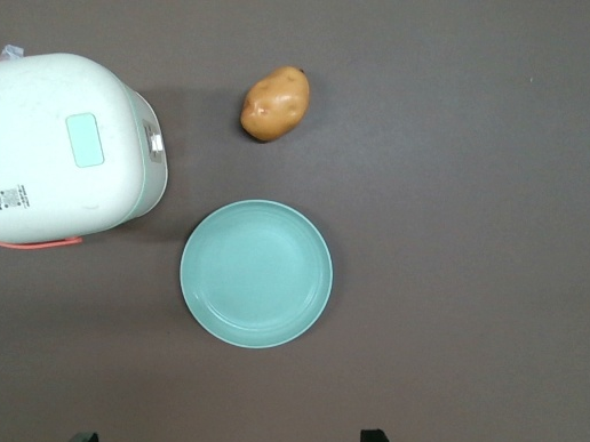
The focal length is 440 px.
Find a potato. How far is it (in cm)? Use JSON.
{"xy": [276, 103], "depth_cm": 50.0}
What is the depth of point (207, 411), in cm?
64.2
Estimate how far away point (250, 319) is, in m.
0.60
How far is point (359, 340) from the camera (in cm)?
61.7
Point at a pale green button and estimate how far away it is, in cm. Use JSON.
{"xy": [80, 125], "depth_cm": 38.3}
